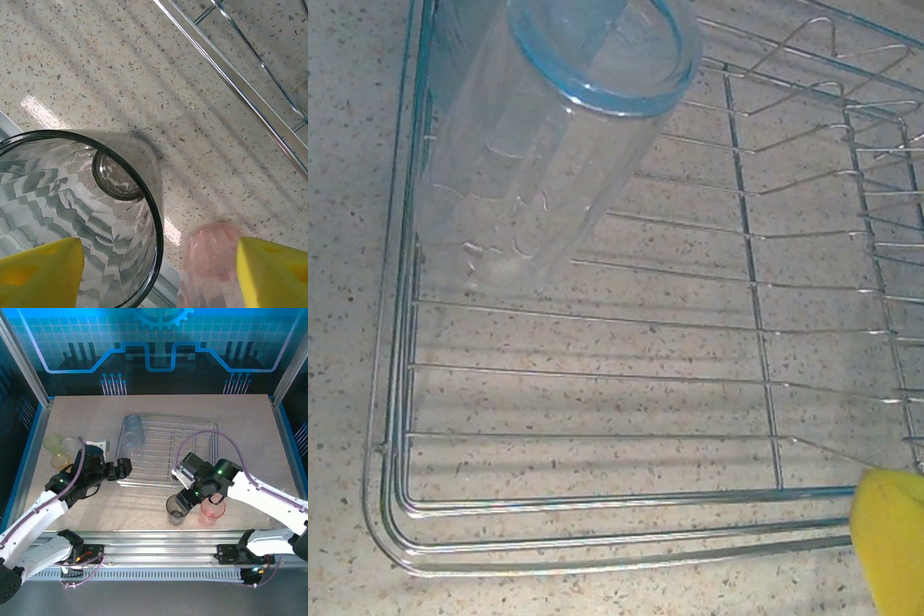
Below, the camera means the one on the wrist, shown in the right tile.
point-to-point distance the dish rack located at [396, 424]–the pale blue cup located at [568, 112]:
17.3 centimetres
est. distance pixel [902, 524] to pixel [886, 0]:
61.6 centimetres
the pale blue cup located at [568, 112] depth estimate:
15.3 centimetres
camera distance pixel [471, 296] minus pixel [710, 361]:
-5.5 centimetres
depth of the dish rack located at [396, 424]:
25.3 centimetres
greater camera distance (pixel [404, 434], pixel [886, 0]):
pixel [886, 0]
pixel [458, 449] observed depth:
26.2 centimetres
